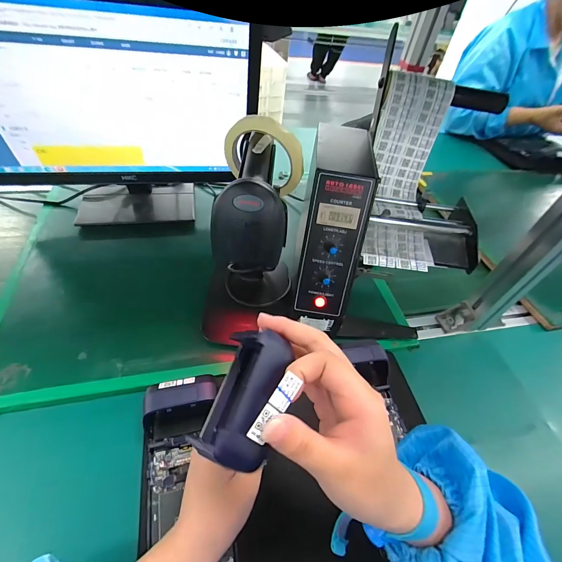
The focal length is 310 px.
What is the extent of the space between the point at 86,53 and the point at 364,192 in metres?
0.394

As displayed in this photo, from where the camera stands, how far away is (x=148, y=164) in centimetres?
53.0

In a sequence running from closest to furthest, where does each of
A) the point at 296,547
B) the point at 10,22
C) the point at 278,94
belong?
the point at 296,547 < the point at 10,22 < the point at 278,94

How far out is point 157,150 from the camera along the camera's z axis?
51.4 centimetres

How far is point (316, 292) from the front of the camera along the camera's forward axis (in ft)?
1.304

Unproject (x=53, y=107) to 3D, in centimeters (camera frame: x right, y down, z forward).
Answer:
(-32.8, -25.0, 43.9)

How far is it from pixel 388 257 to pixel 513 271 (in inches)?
7.48

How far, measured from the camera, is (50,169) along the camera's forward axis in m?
0.507

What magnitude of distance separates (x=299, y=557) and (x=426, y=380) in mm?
364

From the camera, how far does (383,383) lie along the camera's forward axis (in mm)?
424

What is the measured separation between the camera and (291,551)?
0.302 m

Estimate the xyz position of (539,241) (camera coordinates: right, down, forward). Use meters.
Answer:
(0.320, -0.048, 0.378)

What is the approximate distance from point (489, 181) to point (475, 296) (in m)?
0.963

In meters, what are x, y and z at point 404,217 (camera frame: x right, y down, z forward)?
(0.165, -0.084, 0.406)

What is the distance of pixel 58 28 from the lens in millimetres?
364

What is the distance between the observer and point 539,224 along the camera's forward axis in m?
0.378

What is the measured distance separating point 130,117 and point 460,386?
0.685m

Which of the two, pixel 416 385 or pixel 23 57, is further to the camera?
pixel 416 385

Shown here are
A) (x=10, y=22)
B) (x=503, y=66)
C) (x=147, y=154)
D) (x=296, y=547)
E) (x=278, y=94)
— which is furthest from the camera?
(x=278, y=94)

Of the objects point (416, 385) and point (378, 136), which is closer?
point (378, 136)

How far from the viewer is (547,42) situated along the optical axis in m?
0.927

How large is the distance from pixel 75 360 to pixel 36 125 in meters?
0.353

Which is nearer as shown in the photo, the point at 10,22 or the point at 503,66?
the point at 10,22
